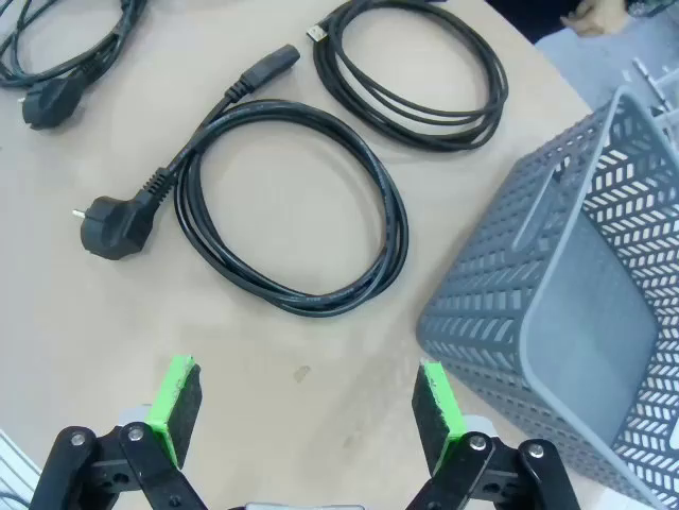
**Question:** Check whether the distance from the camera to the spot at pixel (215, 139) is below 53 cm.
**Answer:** yes

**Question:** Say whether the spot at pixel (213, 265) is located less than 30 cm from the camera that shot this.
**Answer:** yes

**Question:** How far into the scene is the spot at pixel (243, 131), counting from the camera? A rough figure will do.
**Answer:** 25 cm from the camera.

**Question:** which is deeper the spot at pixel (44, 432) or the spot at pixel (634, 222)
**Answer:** It's the spot at pixel (634, 222).

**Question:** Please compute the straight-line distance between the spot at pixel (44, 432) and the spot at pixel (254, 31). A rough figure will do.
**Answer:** 34 cm

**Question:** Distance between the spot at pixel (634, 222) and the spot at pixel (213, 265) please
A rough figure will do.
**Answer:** Somewhere around 35 cm.

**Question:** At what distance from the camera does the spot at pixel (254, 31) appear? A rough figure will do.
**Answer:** About 26 cm.

